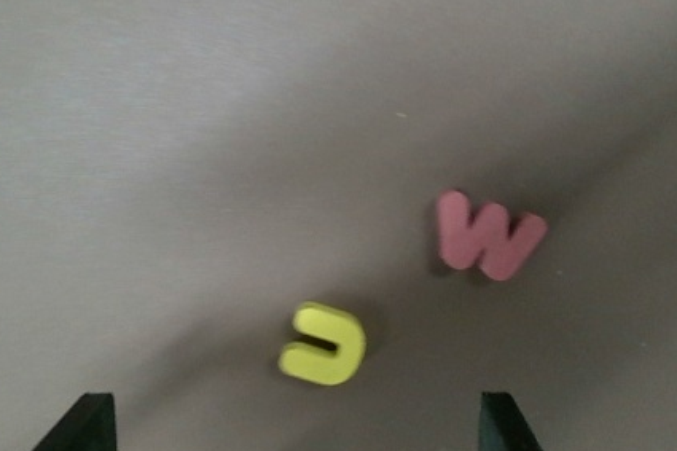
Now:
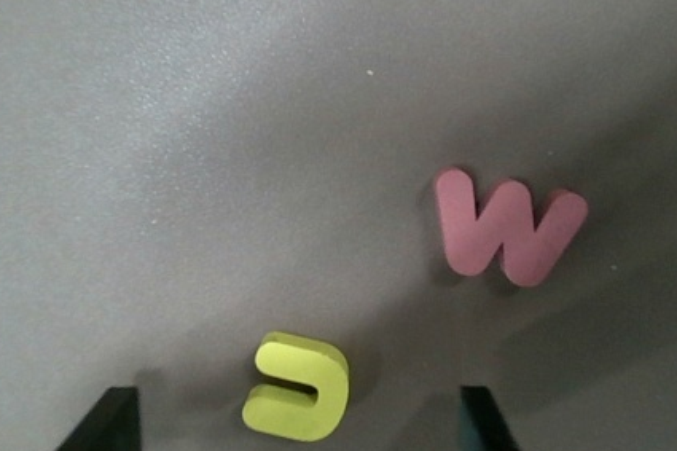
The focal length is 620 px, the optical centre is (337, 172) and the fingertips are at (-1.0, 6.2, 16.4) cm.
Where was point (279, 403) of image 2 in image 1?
[309, 355]
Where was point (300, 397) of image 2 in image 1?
[324, 351]
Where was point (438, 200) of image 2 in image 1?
[440, 212]
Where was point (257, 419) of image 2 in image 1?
[291, 367]
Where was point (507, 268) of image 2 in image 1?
[485, 266]
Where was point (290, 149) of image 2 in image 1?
[309, 165]
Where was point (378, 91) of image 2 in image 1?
[391, 128]
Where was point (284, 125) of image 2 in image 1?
[302, 147]
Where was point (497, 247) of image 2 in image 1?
[480, 251]
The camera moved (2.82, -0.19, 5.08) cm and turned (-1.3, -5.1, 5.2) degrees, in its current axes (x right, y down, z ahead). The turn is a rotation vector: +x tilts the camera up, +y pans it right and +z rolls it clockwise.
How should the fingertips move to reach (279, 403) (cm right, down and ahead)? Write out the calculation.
In image 1: (309, 355)
Lens distortion: small
Without the rotation = (309, 355) rotated by (1.3, 5.1, -5.2) degrees = (380, 339)
Parallax in x = 380 − 279 = 101 px
Pixels from centre = 380 − 337 = 43 px
Depth = (focal length × move right − pixels from centre × move ahead) / parallax = (620 × 2.82 − 43 × 5.08) / 101 = (1748.4 − 218.44) / 101 = 1529.96 / 101 = 15.1 cm
Right of the camera = (x − centre x) × depth / focal length = (279 − 337) × 15.1 / 620 = -1.4 cm
Down from the camera = (y − centre y) × depth / focal length = (403 − 172) × 15.1 / 620 = 5.6 cm
Offset = (right, down, depth) − fingertips = (-1.4, 5.6, 15.1) − (-1.0, 6.2, 16.4) = (-0.4, -0.6, -1.3) cm
Between the fingers? yes
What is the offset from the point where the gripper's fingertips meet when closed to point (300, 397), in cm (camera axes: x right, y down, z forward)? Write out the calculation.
In image 1: (324, 351)
Lens distortion: small
Without the rotation = (324, 351) rotated by (1.3, 5.1, -5.2) degrees = (395, 334)
Parallax in x = 395 − 300 = 95 px
Pixels from centre = 395 − 337 = 58 px
Depth = (focal length × move right − pixels from centre × move ahead) / parallax = (620 × 2.82 − 58 × 5.08) / 95 = (1748.4 − 294.64) / 95 = 1453.76 / 95 = 15.3 cm
Right of the camera = (x − centre x) × depth / focal length = (300 − 337) × 15.3 / 620 = -0.9 cm
Down from the camera = (y − centre y) × depth / focal length = (397 − 172) × 15.3 / 620 = 5.6 cm
Offset = (right, down, depth) − fingertips = (-0.9, 5.6, 15.3) − (-1.0, 6.2, 16.4) = (0.1, -0.6, -1.1) cm
Between the fingers? yes
